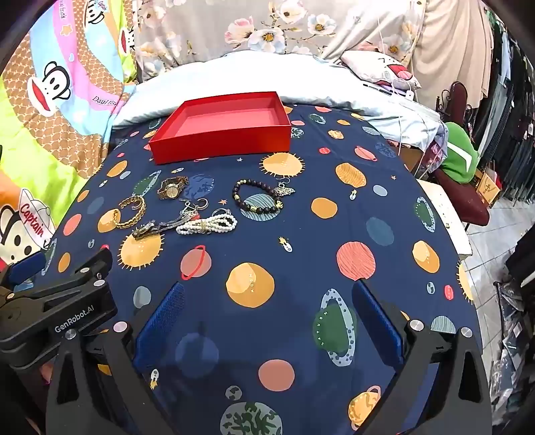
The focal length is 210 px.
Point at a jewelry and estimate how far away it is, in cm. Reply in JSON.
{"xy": [240, 203], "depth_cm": 25.8}
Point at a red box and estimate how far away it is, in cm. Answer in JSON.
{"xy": [259, 113], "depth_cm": 45.4}
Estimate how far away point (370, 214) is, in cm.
25.1
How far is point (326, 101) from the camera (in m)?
0.496
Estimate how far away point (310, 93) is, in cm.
49.6
